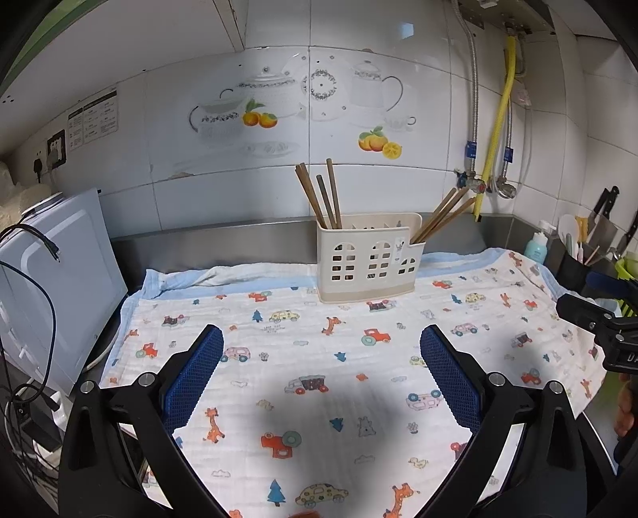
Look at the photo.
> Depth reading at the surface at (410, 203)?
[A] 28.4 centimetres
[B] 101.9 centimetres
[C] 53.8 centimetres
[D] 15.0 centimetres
C
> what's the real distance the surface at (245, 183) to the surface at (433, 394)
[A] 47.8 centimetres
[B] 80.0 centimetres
A
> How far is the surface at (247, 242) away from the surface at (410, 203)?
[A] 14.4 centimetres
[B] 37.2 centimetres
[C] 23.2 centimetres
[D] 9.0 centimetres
B
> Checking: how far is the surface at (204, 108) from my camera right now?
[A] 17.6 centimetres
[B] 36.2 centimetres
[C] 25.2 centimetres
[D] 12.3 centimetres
B
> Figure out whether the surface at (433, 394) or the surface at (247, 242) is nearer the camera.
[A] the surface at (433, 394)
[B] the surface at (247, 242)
A
